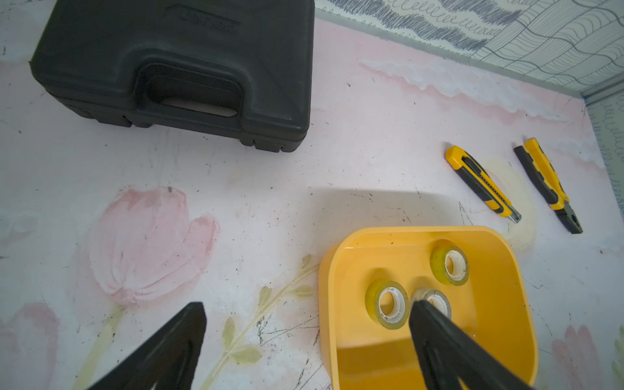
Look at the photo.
Prompt: Would lining up on the black case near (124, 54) mean heading right? (Y/N)
Response: N

Prompt: Is the yellow utility knife near (464, 164) on the left or right of the gripper as seen in the photo?
Response: right

Prompt: How much farther forward along the tool axis is the black case than the fingertips?
Response: 156 mm

Prompt: The black case: does the gripper go up or down in its camera picture to point straight at it?
Response: up

